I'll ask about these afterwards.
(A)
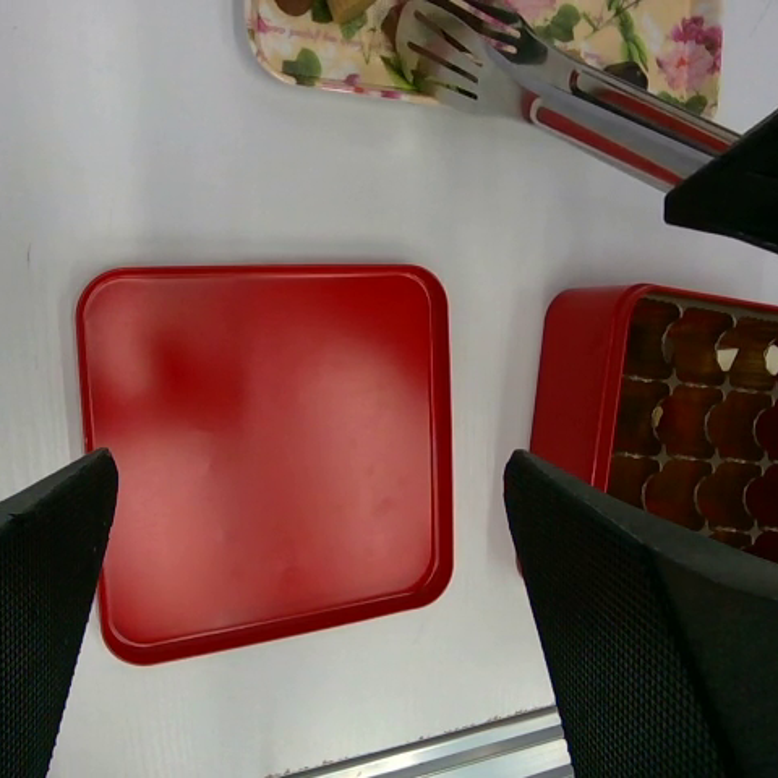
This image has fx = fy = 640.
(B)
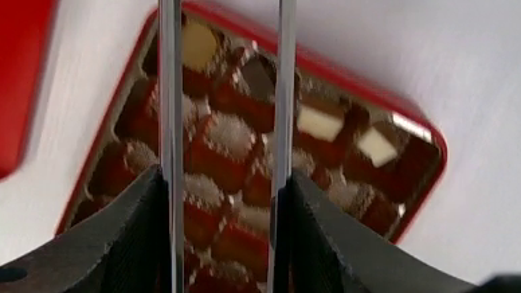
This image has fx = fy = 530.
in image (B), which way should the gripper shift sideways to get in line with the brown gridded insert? Right.
